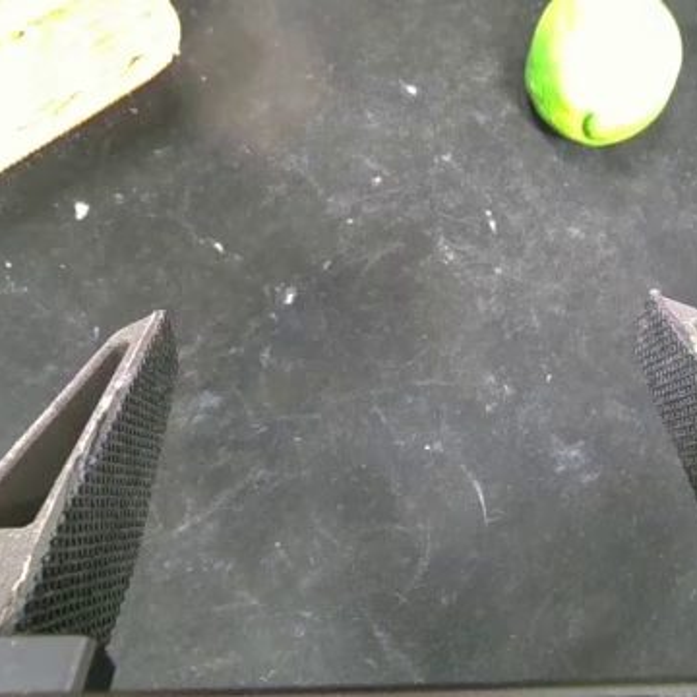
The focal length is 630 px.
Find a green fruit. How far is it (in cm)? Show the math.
Pixel: (606, 45)
Edges: (525, 72), (678, 72)
Size in pixels = 678 - 525 = 153 px
True size: about 6.4 cm
Depth = focal length * true size / size in pixels = 630 * 6.4 / 153 = 26.4 cm
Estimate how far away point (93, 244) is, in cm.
25.0
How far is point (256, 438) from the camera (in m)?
0.245
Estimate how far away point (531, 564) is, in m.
0.253
